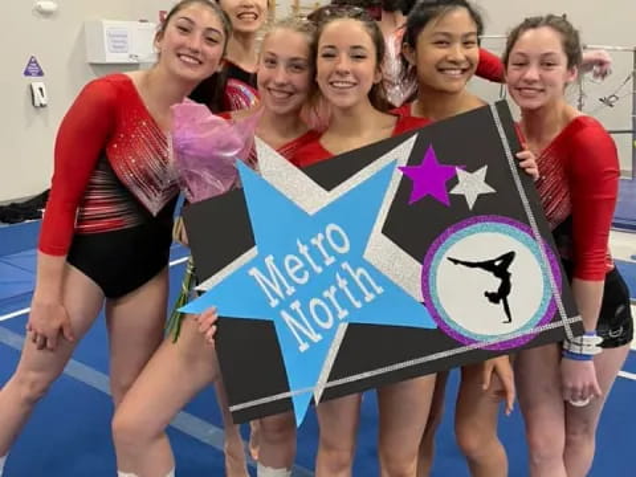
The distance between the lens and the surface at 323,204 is 2.20 m.
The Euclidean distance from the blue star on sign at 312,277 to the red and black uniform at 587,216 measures 0.61 m.
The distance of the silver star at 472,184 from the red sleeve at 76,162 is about 0.91 m.
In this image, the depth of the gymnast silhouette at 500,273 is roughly 2.22 m.
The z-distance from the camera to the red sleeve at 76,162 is 2.44 m.
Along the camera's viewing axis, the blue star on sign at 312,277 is 2.21 m out.
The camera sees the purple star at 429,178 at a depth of 2.21 m.
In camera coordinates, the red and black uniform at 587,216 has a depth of 2.27 m.
